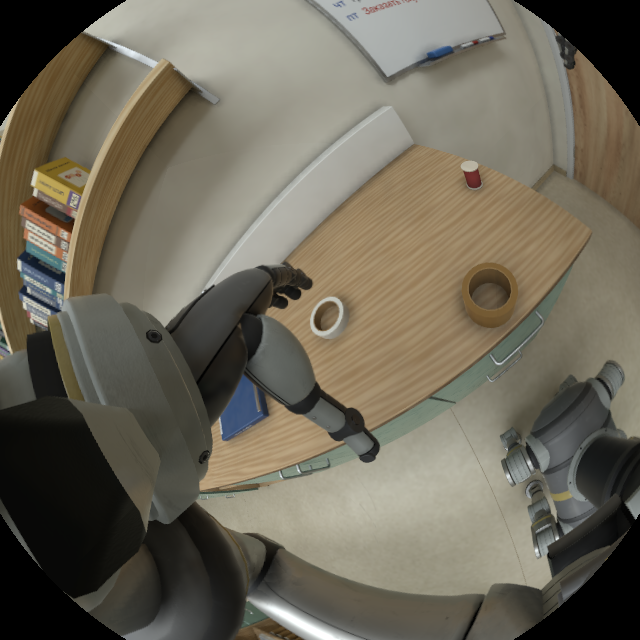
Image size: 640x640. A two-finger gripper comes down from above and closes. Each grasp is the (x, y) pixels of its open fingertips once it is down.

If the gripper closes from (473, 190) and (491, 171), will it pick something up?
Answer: No

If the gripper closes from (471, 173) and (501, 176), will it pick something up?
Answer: No

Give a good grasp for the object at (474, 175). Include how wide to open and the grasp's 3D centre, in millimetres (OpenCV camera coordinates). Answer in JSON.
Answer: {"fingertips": [[460, 177], [484, 174]], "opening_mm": 63, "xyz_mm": [351, -331, 359]}

